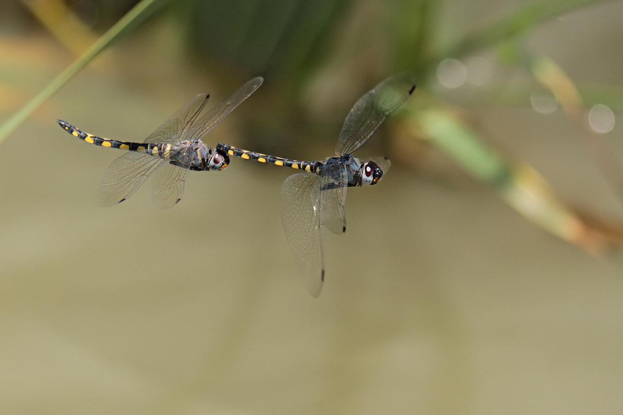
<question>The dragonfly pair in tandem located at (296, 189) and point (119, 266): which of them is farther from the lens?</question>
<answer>point (119, 266)</answer>
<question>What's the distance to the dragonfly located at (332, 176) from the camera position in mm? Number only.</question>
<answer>185</answer>
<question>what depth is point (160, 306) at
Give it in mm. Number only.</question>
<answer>264</answer>
